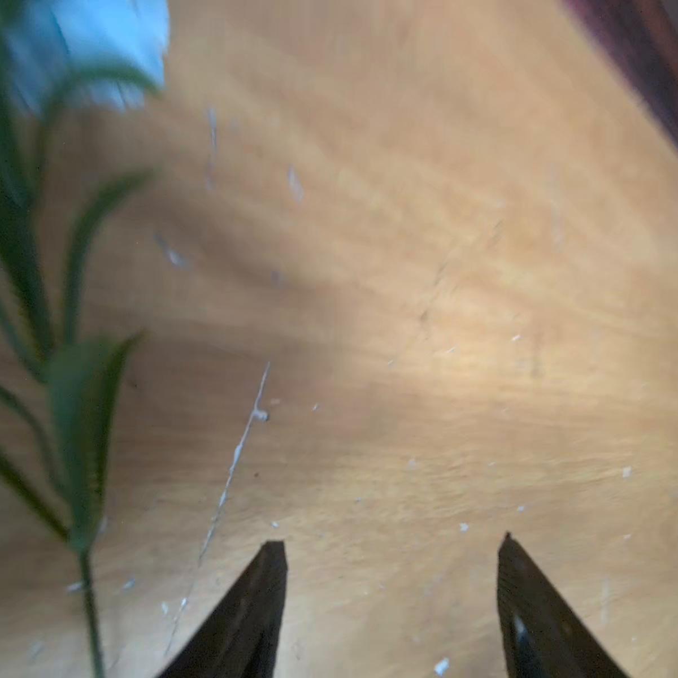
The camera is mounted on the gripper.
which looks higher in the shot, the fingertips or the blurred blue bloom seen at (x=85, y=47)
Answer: the blurred blue bloom seen at (x=85, y=47)
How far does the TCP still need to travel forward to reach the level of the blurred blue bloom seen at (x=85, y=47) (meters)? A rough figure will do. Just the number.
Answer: 0.07
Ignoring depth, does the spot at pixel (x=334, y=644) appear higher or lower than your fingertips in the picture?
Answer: lower
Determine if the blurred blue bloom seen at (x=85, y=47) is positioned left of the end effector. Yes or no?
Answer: yes
